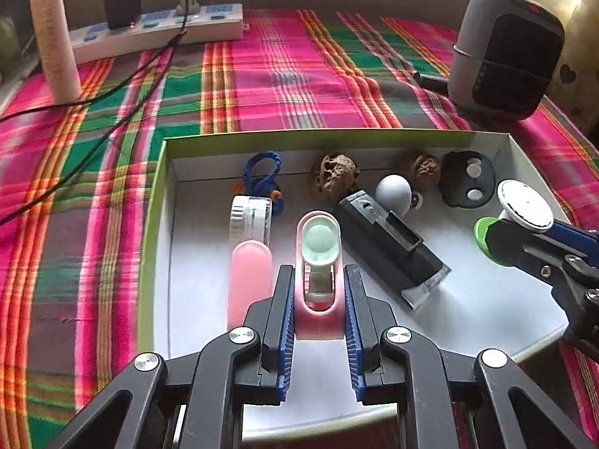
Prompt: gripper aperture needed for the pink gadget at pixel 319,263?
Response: 1.7 centimetres

